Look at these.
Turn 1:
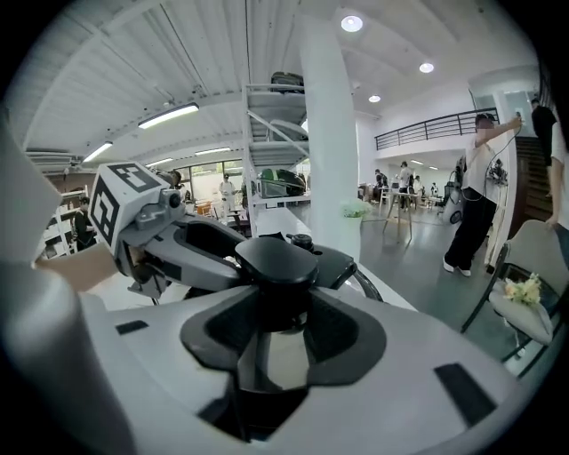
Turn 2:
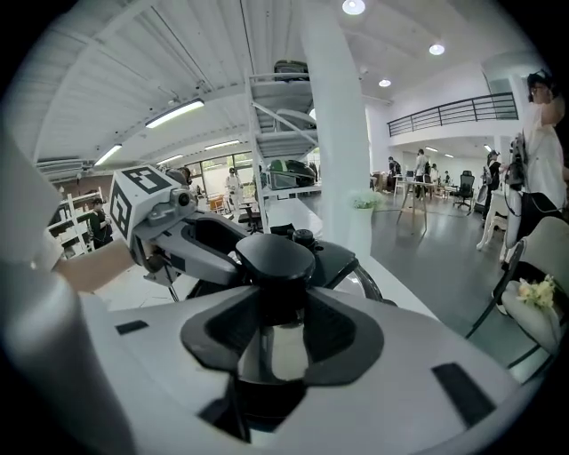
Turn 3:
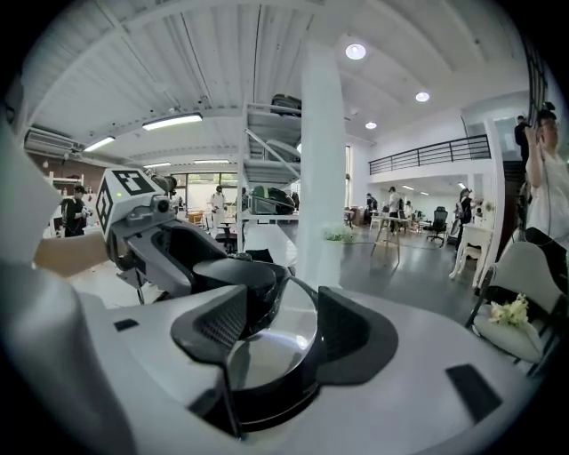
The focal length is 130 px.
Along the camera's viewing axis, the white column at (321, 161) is 0.769 m out.
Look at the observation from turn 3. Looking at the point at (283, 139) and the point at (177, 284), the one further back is the point at (283, 139).
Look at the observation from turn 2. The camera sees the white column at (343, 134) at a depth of 0.633 m.
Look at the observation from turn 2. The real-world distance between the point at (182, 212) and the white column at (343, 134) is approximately 0.823 m.
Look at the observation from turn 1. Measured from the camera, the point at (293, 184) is 1.047 m away.
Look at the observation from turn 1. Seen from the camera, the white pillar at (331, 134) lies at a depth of 0.677 m.
